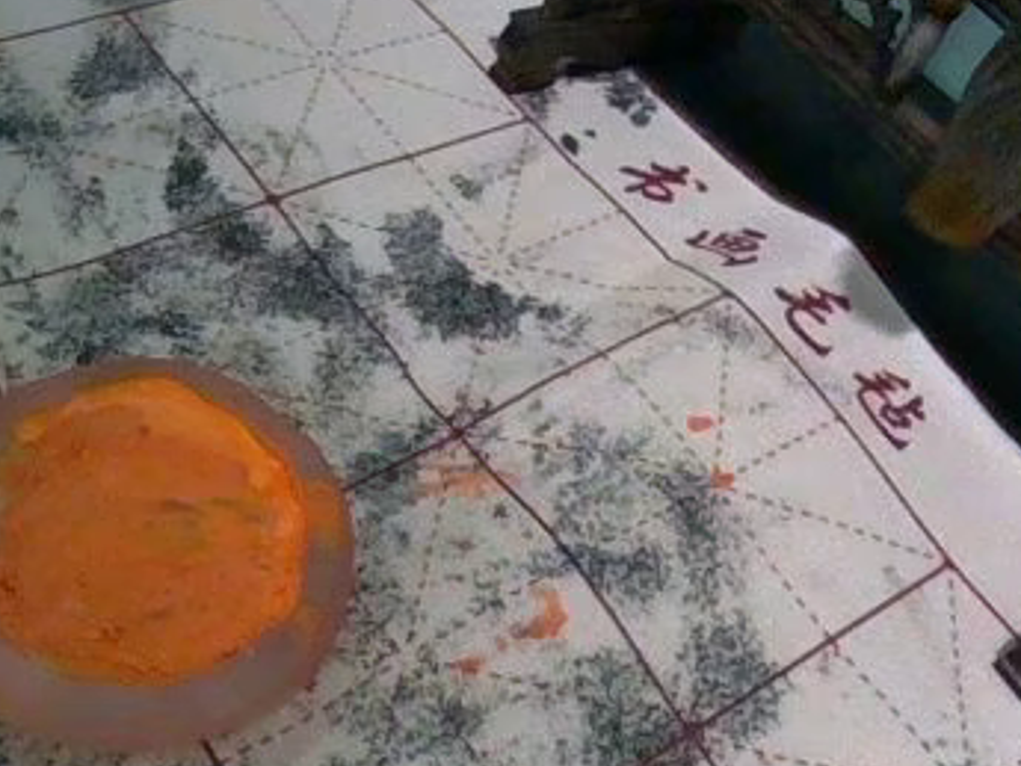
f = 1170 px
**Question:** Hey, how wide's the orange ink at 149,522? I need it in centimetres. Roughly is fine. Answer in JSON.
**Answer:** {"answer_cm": 7}

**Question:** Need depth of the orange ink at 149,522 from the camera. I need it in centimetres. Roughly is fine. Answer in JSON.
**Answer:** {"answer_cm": 27}

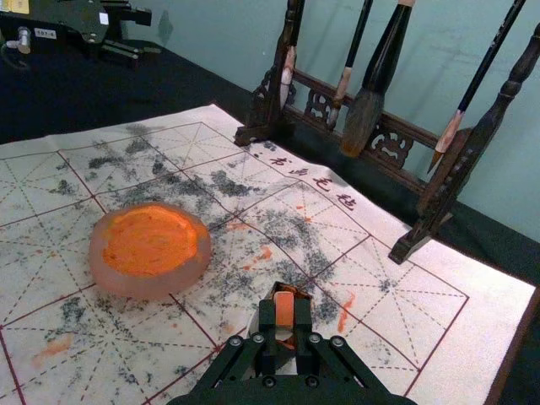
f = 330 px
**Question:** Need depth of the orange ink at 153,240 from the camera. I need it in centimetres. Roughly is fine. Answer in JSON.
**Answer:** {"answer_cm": 27}

